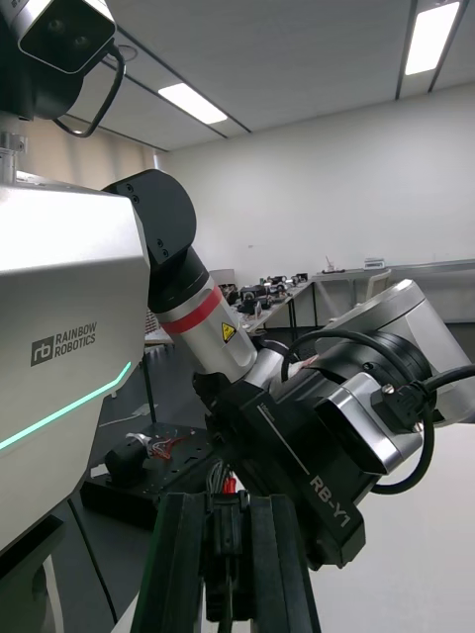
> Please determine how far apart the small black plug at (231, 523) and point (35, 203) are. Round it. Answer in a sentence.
From the small black plug at (231, 523) to point (35, 203) it is 0.2 m.
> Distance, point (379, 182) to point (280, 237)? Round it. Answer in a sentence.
Measured point to point, point (379, 182) and point (280, 237) are 1.4 m apart.
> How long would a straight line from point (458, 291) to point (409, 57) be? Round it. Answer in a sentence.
Measured point to point, point (458, 291) and point (409, 57) are 2.4 m apart.
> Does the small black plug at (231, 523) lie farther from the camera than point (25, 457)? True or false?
False.
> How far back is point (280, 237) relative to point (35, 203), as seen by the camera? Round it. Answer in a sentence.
Along the optical axis, point (280, 237) is offset behind point (35, 203) by 5.0 m.
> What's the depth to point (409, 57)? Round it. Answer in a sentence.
The z-distance from the camera to point (409, 57) is 3.5 m.
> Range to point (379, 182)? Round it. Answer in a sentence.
Measured from the camera, point (379, 182) is 4.6 m away.
